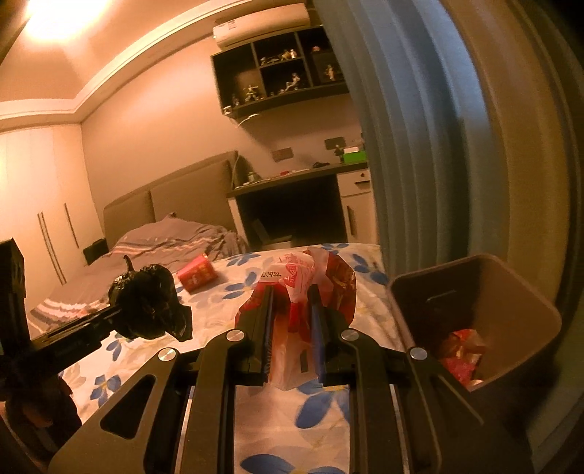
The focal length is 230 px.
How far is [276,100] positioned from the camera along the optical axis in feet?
5.004

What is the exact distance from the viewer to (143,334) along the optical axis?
167mm

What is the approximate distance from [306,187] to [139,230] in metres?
1.492

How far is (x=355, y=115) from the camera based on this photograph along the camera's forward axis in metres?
1.678

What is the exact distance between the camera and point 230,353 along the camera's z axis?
2.67 inches

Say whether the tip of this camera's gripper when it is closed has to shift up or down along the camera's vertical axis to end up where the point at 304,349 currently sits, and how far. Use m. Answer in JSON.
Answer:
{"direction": "down", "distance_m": 0.022}

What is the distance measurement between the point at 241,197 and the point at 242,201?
32 millimetres

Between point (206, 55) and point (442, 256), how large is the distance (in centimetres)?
242.3

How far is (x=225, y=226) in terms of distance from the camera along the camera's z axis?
173.8 cm

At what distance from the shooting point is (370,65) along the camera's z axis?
28.16 inches

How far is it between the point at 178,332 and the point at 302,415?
152 millimetres

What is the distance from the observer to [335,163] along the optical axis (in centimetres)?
185.0

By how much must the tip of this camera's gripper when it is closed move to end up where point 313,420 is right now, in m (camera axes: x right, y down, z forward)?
(0.021, 0.144, 0.040)

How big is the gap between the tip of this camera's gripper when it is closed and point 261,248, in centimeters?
159.1

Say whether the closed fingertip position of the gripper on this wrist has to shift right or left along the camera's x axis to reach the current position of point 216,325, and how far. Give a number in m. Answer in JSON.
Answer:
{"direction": "left", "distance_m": 0.117}

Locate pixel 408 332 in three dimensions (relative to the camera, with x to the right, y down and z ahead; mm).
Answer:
(140, 112, 227)

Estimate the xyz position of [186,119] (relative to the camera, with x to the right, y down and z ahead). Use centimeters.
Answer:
(-99.7, -114.1, 176.9)

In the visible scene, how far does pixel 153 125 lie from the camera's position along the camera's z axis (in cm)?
179.7

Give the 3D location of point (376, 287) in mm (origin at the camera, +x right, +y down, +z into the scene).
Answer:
(154, 88, 382)

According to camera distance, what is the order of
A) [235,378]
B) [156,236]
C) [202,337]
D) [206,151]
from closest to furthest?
[235,378], [202,337], [156,236], [206,151]

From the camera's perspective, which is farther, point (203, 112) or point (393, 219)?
point (203, 112)

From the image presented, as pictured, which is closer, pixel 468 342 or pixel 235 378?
pixel 235 378

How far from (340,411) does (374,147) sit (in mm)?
1170

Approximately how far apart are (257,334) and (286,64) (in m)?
1.891

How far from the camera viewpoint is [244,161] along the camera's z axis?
189.6cm

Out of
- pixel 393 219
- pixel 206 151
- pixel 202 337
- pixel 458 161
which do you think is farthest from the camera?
pixel 206 151

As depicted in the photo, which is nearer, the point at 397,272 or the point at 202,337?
the point at 202,337
